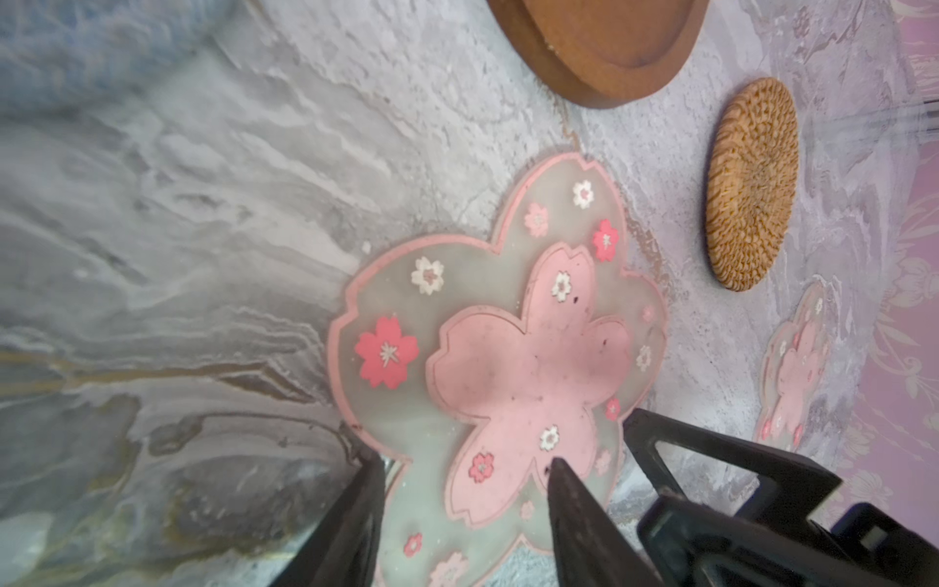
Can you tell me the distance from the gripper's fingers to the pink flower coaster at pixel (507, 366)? 36 mm
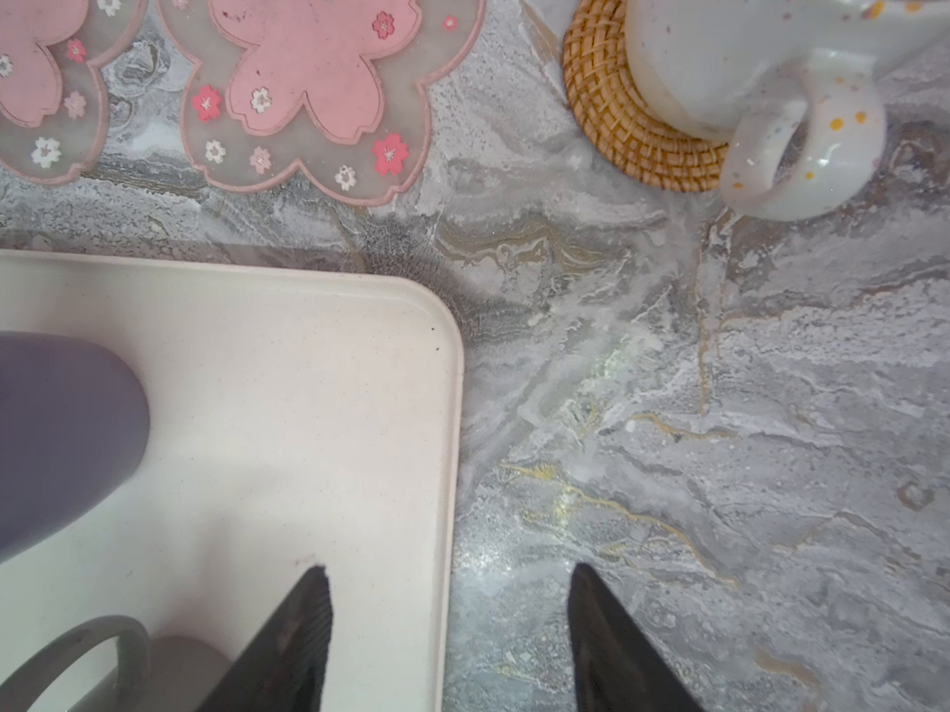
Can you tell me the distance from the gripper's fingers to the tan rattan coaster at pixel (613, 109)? 190 mm
